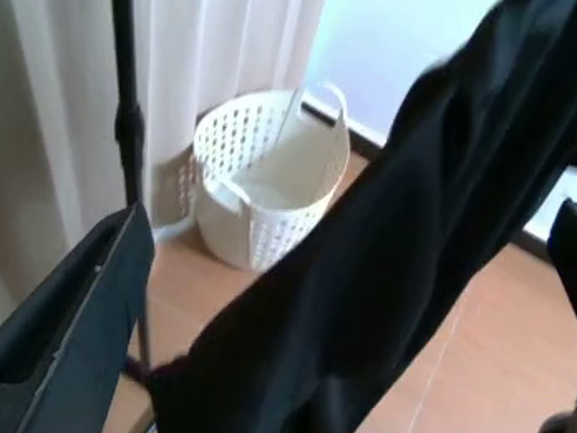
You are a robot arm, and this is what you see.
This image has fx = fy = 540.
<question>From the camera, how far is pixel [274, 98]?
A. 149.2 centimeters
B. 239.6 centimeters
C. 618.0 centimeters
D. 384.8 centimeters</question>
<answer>A</answer>
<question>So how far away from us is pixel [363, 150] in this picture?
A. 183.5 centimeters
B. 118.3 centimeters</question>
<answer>A</answer>
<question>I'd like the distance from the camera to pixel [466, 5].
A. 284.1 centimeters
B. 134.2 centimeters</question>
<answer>B</answer>
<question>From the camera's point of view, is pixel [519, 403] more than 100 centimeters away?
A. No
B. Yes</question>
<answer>B</answer>
